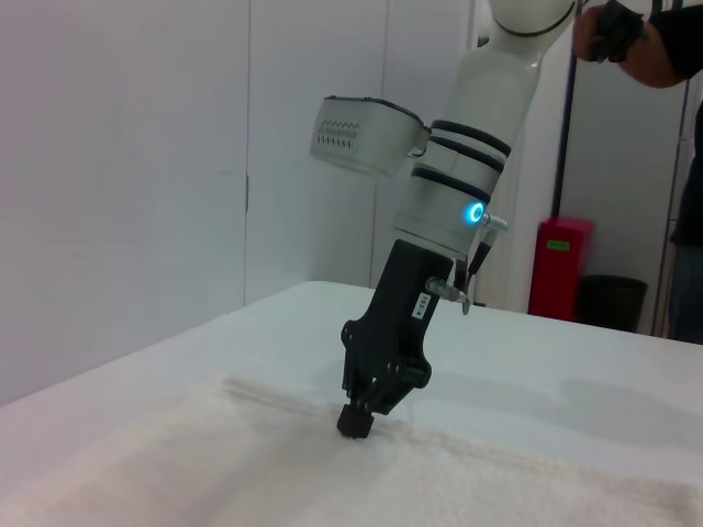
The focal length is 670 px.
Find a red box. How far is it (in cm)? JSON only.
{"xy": [562, 236], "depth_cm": 296.9}
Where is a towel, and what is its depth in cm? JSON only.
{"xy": [237, 452], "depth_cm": 46.3}
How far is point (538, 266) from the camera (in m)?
3.029
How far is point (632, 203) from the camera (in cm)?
311.2
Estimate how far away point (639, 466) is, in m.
0.478
